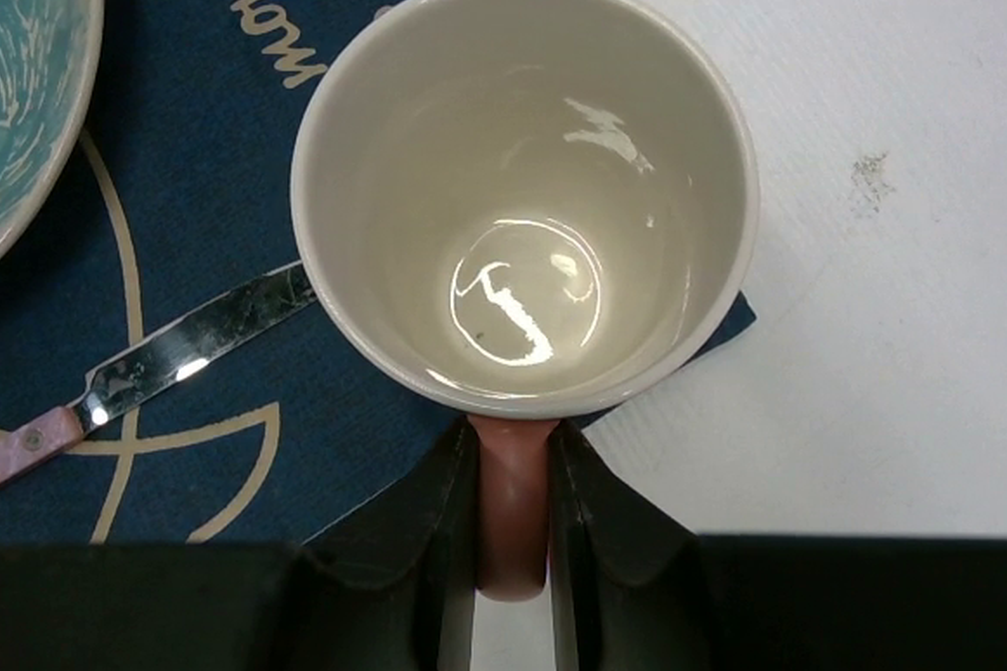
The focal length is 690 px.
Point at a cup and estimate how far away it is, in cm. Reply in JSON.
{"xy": [524, 172], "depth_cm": 15.9}
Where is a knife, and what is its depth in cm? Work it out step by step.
Pixel: (181, 347)
Edges: (116, 356), (143, 403)
Size in pixels = √((143 − 116)² + (403 − 356)²) = 54 px
True size ≈ 1.7 cm
Distance from the camera = focal length × true size / size in pixels = 690 × 1.7 / 54 = 21.7 cm
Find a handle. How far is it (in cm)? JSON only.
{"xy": [54, 432], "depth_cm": 20.7}
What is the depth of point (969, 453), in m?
0.220
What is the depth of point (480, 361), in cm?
16.8
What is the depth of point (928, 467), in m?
0.220
